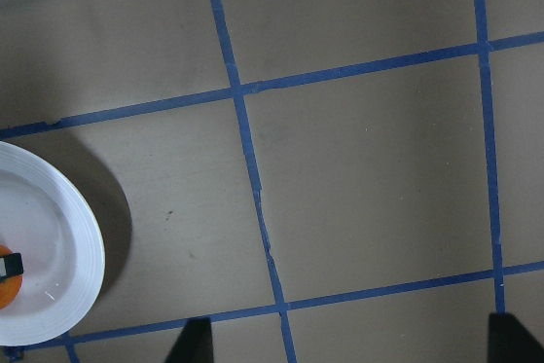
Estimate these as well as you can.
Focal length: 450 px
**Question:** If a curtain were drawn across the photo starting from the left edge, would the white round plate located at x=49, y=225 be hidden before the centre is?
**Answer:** yes

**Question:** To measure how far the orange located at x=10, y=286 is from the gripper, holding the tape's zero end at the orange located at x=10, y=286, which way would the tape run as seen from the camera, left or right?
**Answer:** right

